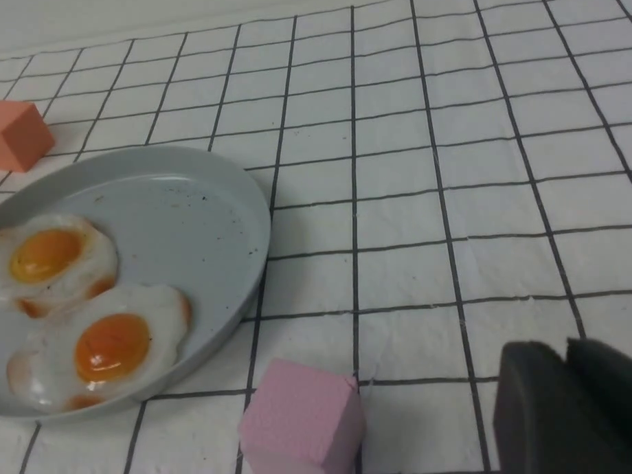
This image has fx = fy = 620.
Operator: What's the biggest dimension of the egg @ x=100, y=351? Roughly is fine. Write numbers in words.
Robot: ninety-two millimetres
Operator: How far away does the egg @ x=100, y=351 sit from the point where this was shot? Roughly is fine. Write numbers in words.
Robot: two hundred ninety-four millimetres
